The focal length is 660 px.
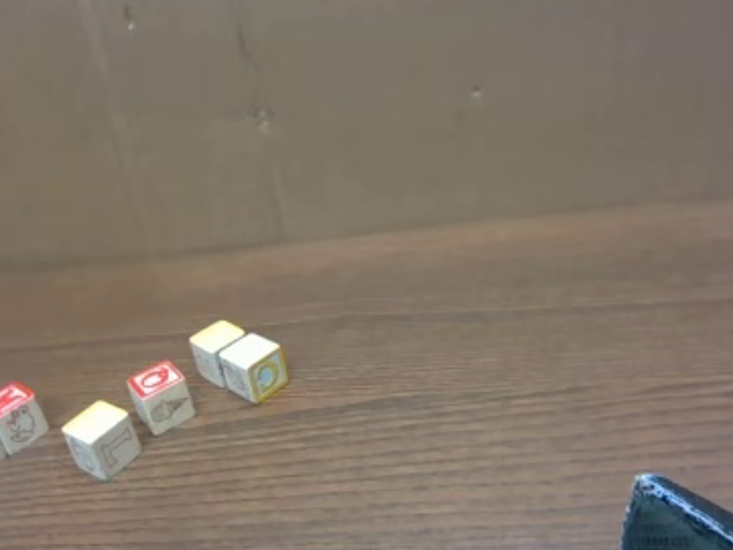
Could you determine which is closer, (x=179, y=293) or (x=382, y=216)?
(x=179, y=293)

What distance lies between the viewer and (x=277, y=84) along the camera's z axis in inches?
23.24

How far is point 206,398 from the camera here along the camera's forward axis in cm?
44.4

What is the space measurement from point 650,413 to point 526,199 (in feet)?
0.939

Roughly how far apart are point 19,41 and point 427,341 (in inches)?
18.58

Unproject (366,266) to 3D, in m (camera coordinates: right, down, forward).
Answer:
(-0.001, -0.007, 0.585)

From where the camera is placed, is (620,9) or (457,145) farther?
(457,145)

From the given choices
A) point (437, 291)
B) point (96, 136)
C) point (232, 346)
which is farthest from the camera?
point (96, 136)

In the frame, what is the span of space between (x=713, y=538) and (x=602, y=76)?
55.1 centimetres

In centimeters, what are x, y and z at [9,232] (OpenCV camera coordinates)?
(-39.5, -4.7, 69.1)

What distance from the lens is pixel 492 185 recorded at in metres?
0.620

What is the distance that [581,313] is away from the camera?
47.5 cm

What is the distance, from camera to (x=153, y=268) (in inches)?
25.79

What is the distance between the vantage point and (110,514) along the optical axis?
356mm

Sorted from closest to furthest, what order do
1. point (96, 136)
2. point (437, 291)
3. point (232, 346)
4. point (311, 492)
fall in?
point (311, 492), point (232, 346), point (437, 291), point (96, 136)

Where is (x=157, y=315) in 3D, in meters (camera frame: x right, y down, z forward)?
(-0.183, 0.035, 0.562)

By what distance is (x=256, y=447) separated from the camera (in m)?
0.392

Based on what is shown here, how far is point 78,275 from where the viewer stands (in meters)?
0.668

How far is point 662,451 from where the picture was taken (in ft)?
1.153

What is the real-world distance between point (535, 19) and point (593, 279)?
0.718ft

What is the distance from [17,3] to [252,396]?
1.437 ft

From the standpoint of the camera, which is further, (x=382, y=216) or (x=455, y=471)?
(x=382, y=216)

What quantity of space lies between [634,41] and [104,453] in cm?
50.7
